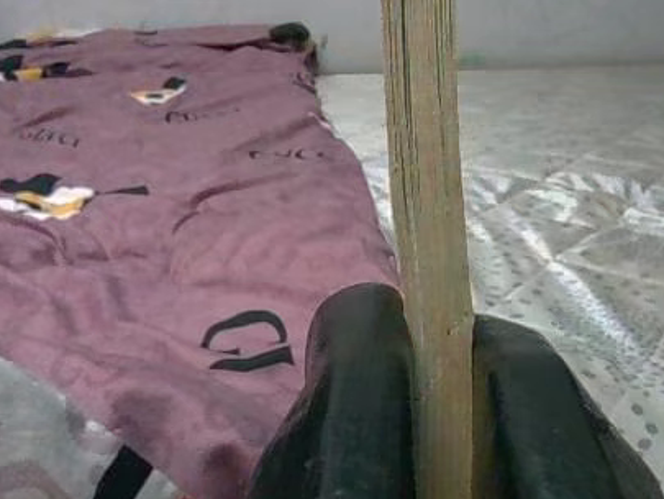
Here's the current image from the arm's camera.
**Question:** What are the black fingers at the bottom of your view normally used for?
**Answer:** They are gripper fingers, used for grasping and holding objects.

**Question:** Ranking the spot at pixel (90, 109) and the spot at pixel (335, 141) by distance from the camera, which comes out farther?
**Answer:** The spot at pixel (90, 109).

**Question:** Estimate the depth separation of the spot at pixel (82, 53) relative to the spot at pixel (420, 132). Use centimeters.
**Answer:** Around 113.8 cm.

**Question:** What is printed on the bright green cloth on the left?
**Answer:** The cloth on the left is a dusty purple, not bright green, and it has dark lettering and black, white and orange designs.

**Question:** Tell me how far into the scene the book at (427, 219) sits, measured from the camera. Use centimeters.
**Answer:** Around 8.5 cm.

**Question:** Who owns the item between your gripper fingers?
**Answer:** Can't tell from the photo.

